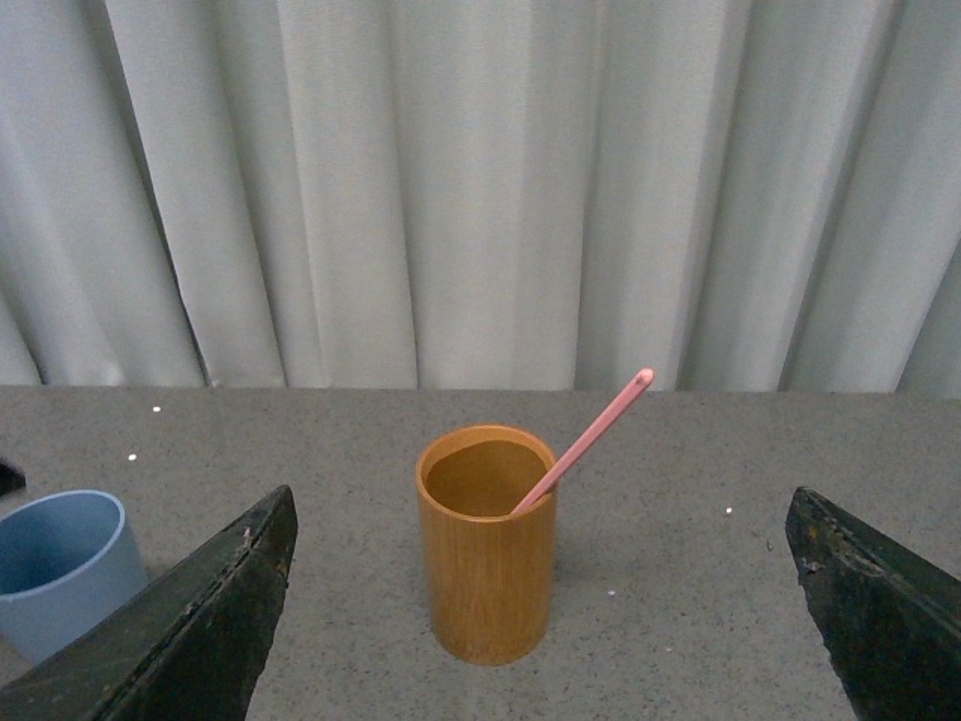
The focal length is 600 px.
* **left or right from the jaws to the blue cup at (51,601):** left
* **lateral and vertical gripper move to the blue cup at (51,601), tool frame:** left: 9.0 in; down: 7.4 in
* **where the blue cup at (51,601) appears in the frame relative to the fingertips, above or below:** below
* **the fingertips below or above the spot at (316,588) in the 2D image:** above
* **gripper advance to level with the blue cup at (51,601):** 5.0 in
